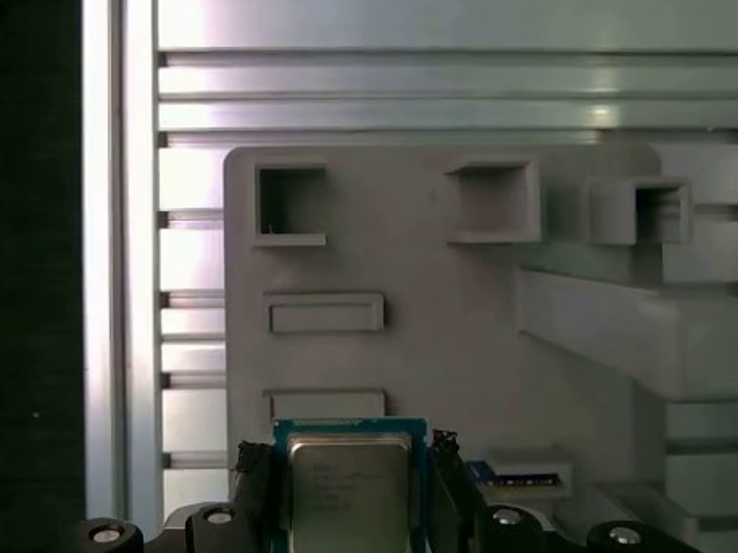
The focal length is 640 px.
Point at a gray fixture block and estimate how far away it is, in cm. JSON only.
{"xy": [629, 210], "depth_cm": 27.7}
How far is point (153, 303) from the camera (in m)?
0.316
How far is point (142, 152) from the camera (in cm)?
31.6
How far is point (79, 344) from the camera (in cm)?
115.0
